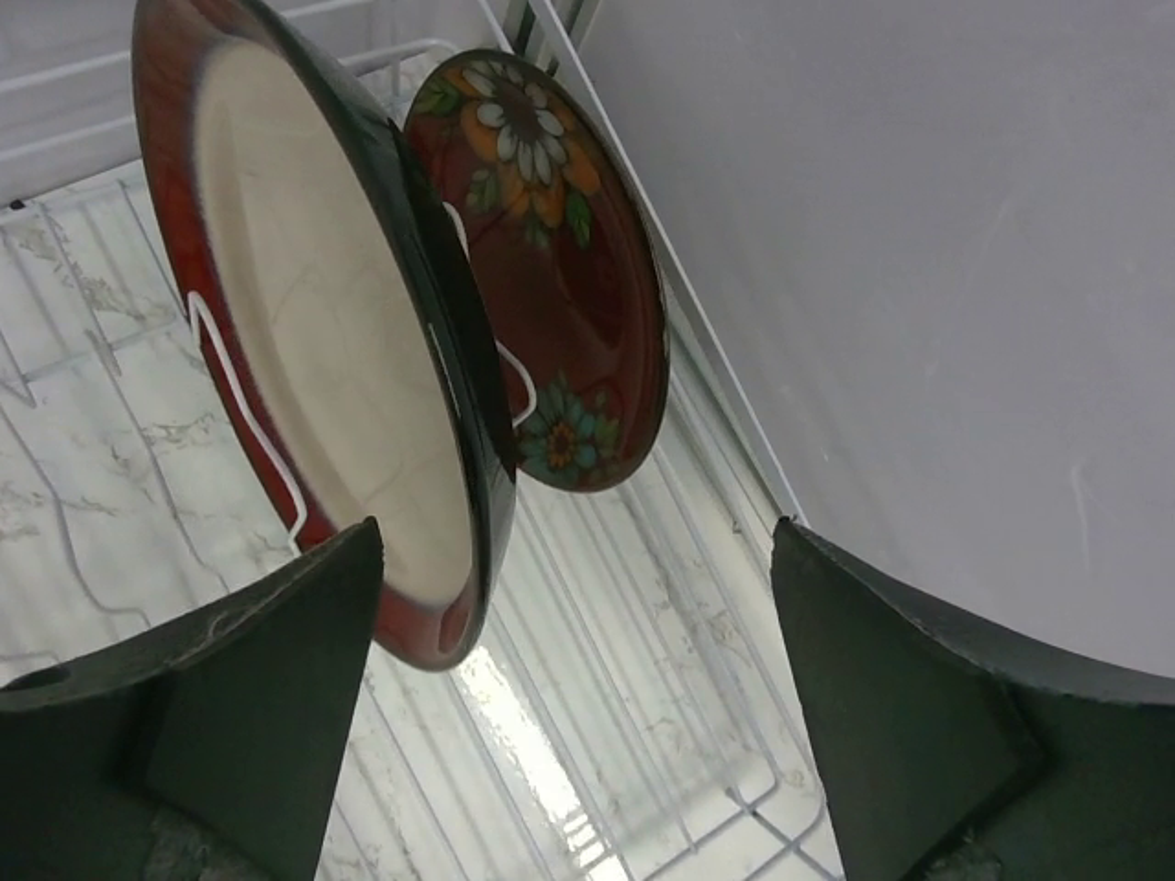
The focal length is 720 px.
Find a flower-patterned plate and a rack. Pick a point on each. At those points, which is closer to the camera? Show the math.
Flower-patterned plate: pixel (560, 256), depth: about 24.9 cm
Rack: pixel (614, 738), depth: about 33.6 cm
Depths: 24.9 < 33.6
Closer: flower-patterned plate
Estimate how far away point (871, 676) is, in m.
0.10
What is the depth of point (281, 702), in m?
0.10
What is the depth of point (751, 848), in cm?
34.8
